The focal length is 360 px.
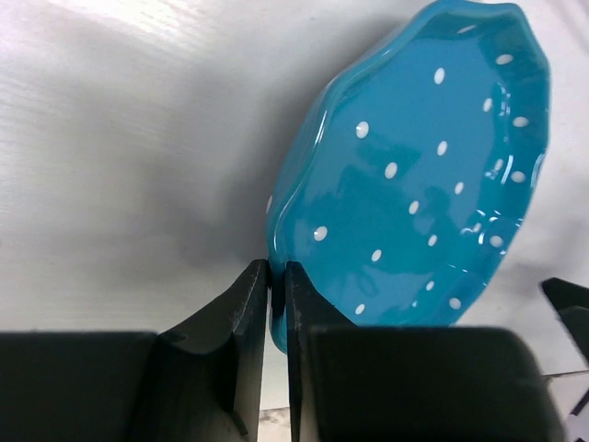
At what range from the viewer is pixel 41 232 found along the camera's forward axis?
131 mm

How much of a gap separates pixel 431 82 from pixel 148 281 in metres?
0.158

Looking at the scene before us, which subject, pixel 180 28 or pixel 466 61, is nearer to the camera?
pixel 180 28

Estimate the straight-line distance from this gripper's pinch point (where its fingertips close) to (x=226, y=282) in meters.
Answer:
0.040

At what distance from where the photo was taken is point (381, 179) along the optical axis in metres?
0.175

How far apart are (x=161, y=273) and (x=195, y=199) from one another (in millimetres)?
38

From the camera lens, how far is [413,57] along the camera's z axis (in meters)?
0.155

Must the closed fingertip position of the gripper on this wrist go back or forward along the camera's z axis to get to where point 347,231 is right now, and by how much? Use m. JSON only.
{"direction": "forward", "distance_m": 0.026}

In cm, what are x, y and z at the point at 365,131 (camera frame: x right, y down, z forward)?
(3.3, -4.2, 15.8)

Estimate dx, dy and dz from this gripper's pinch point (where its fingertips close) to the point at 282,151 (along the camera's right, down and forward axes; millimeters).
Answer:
(2, -51, 13)

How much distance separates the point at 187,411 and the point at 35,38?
4.68 inches

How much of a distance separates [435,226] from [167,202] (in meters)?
0.156

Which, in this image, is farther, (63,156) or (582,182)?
(582,182)

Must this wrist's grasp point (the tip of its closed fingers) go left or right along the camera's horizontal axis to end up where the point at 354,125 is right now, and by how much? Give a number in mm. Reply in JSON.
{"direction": "right", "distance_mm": 33}

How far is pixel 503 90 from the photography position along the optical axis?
7.80 inches

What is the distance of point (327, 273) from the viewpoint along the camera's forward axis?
178mm

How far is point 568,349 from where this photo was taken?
1.558 ft

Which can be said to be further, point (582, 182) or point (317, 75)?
point (582, 182)

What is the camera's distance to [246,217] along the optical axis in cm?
16.8

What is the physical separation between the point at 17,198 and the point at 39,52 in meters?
0.049

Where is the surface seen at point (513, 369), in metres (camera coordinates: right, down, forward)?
(0.020, 0.013, 0.032)

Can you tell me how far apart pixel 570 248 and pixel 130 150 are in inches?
15.61

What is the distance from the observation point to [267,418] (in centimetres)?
24.1

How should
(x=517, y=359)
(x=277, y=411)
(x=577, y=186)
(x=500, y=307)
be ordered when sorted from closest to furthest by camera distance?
(x=517, y=359)
(x=277, y=411)
(x=577, y=186)
(x=500, y=307)

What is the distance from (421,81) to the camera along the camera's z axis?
0.536 feet

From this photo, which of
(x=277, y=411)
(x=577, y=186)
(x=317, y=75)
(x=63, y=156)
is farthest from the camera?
(x=577, y=186)

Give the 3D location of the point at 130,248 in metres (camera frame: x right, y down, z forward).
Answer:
(-0.067, 0.009, 0.149)
